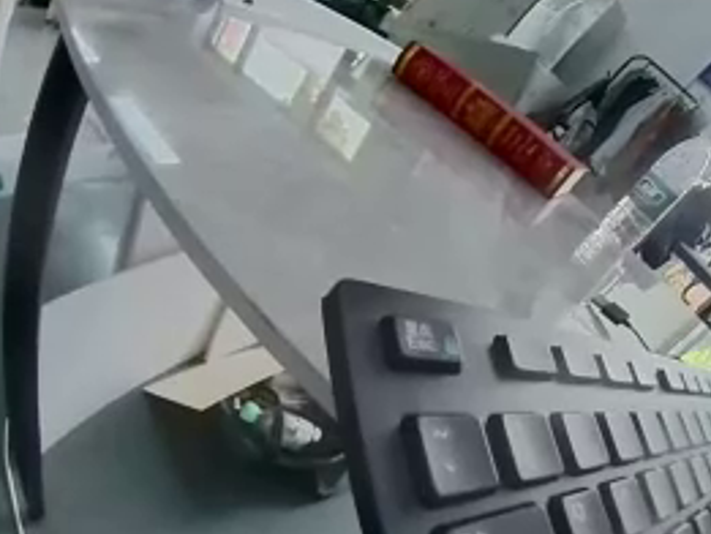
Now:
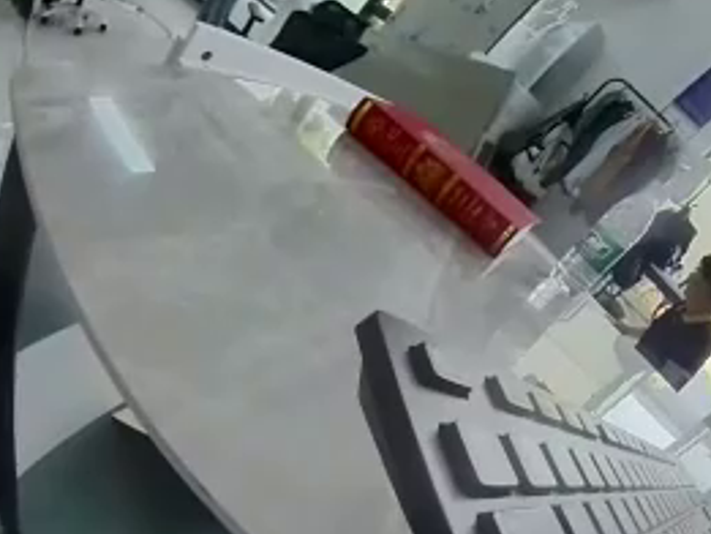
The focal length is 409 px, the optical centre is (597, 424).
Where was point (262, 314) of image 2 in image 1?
[335, 185]
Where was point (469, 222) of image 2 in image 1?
[523, 162]
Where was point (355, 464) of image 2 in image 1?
hidden
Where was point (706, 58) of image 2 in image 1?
out of view
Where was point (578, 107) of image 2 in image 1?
[602, 86]
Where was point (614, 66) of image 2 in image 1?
[636, 44]
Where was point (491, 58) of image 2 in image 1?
[512, 40]
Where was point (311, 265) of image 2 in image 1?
[380, 161]
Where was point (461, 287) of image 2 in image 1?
[525, 215]
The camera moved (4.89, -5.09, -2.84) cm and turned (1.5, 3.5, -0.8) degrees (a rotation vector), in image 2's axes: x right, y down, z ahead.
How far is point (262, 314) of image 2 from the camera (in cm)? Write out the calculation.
Same point in image 1: (335, 185)
Lens distortion: too large to triangulate
Estimated depth: about 18.1 cm
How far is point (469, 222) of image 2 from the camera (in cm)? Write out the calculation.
Same point in image 1: (523, 162)
Lens distortion: too large to triangulate
Estimated depth: about 48.3 cm
